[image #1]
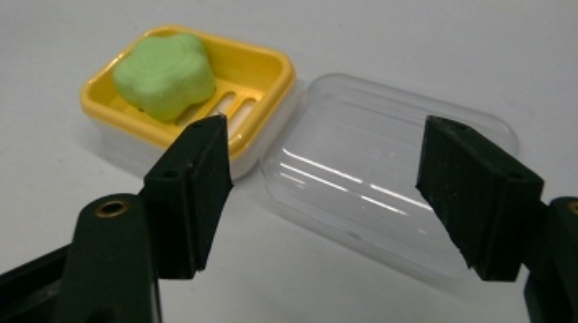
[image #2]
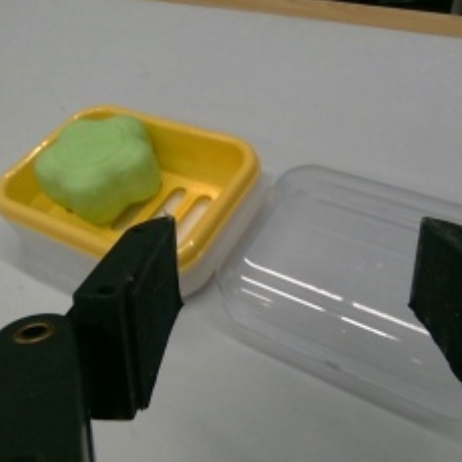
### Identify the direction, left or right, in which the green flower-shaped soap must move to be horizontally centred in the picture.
right

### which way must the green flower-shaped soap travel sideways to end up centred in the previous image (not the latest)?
right

